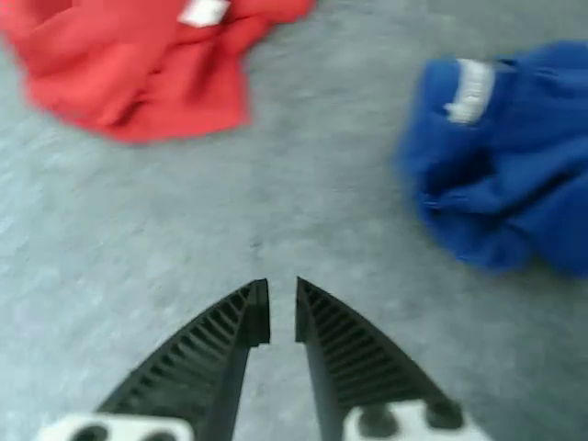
[request] Tell me the distance from the viewpoint to the spot at pixel x=501, y=405. In inches, please. Return JSON.
[reply] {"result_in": 8.3}
[request] is the spot at pixel x=440, y=112 further away than 5.6 inches from cam
Return JSON.
[reply] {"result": true}
[request] How far apart, point to point, are the spot at pixel x=182, y=39 and the spot at pixel x=233, y=110 in inches? Return JSON.
[reply] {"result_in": 1.8}
[request] What's farther from the viewpoint: the spot at pixel x=182, y=39 or the spot at pixel x=518, y=201? Return JSON.
[reply] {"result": "spot at pixel x=182, y=39"}
[request] Looking at this photo, what's the depth of the spot at pixel x=233, y=110 in inches? Return JSON.
[reply] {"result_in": 9.8}
[request] Find the distance between the spot at pixel x=383, y=130 and the camera. In inches, please. Return JSON.
[reply] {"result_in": 9.2}
